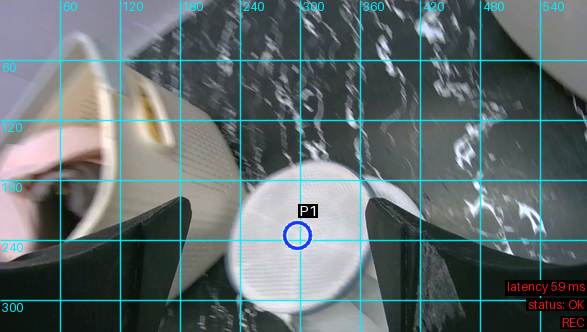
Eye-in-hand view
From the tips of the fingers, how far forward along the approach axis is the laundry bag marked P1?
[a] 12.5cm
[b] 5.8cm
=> [b]
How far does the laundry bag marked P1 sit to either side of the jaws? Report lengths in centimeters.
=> Right by 1.3cm.
